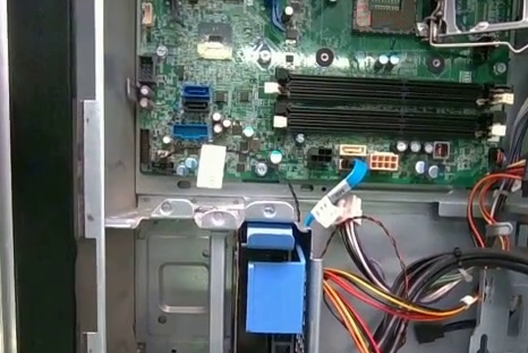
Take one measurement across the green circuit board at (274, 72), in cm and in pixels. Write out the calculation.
Actual size ≈ 24.1 cm
Edge pixels: (139, 72), (505, 72)
Apparent size = 505 - 139 = 366 px
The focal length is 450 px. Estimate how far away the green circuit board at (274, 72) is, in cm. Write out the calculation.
Distance from the camera = focal length × actual size / apparent size = 450 × 24.1 / 366 = 29.6 cm
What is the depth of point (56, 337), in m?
0.144
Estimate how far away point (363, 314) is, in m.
0.323
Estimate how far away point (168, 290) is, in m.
0.318
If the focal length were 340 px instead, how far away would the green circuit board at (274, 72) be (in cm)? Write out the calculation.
Distance from the camera = focal length × actual size / apparent size = 340 × 24.1 / 366 = 22.4 cm
